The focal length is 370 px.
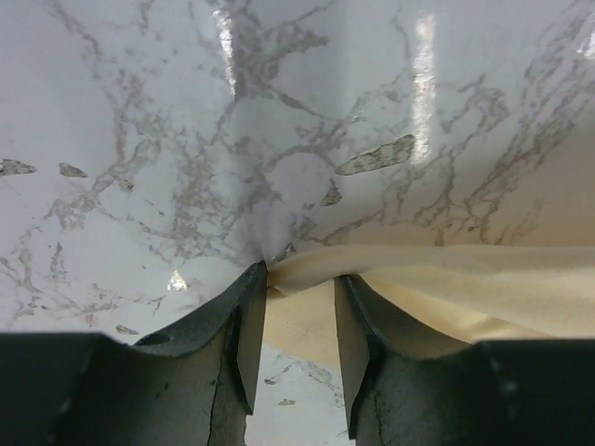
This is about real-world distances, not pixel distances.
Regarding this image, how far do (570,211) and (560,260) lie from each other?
0.066ft

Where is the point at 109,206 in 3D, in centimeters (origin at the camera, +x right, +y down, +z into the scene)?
(-7.2, -0.7, 13.5)

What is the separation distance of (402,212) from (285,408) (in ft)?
0.509

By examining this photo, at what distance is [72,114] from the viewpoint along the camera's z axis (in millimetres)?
114

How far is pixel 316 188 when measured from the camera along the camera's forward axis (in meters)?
0.129

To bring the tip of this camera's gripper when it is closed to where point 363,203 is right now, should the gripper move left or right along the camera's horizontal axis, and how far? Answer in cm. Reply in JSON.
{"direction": "right", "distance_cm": 2.3}

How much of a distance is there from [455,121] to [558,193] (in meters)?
0.050

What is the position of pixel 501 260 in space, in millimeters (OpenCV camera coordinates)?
(77, 14, 140)

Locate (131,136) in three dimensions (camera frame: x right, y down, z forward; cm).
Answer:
(-5.6, -2.9, 11.8)

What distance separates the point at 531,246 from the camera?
0.142 m

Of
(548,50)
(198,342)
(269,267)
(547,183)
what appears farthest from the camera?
(269,267)

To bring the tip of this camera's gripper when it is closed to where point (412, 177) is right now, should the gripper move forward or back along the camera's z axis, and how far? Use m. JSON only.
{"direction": "back", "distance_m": 0.024}

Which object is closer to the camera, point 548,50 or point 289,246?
point 548,50

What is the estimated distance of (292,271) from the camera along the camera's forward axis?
0.149m

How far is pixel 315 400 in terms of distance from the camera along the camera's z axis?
0.713 ft

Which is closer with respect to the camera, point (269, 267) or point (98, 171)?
point (98, 171)

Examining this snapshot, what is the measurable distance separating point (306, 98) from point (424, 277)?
82mm

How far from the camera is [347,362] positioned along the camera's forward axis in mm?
105

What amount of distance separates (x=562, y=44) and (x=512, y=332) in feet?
0.391

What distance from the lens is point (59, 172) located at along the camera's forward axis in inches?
4.98

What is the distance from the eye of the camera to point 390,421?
2.46 inches

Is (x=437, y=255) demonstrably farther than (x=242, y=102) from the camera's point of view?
Yes

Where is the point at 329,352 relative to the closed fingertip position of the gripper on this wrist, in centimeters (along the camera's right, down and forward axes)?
(1.5, 4.6, 3.5)

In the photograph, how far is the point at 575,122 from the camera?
0.112 metres

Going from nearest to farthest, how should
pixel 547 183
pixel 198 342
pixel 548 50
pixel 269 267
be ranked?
1. pixel 198 342
2. pixel 548 50
3. pixel 547 183
4. pixel 269 267

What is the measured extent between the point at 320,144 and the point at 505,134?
0.193 feet

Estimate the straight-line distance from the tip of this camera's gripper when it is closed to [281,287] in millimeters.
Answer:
13
